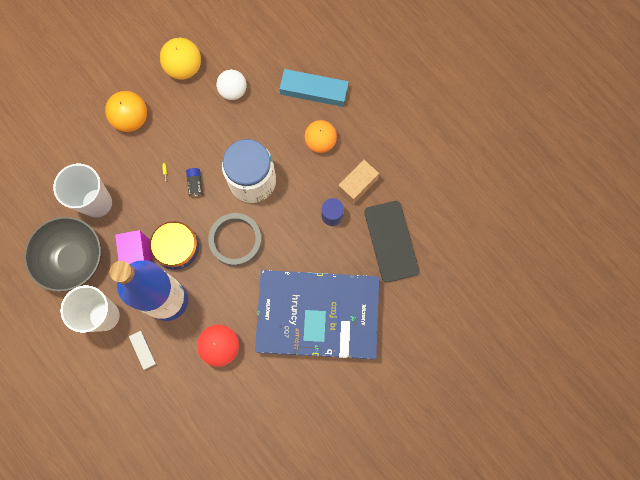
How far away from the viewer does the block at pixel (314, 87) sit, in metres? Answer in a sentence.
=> By my estimate, the block at pixel (314, 87) is 1.31 m from the camera.
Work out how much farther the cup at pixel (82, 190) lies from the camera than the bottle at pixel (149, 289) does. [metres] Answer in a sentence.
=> Relative to the bottle at pixel (149, 289), the cup at pixel (82, 190) is further back by 0.24 m.
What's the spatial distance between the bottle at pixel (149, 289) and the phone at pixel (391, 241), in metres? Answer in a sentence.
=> A string stretched from the bottle at pixel (149, 289) to the phone at pixel (391, 241) would measure 0.46 m.
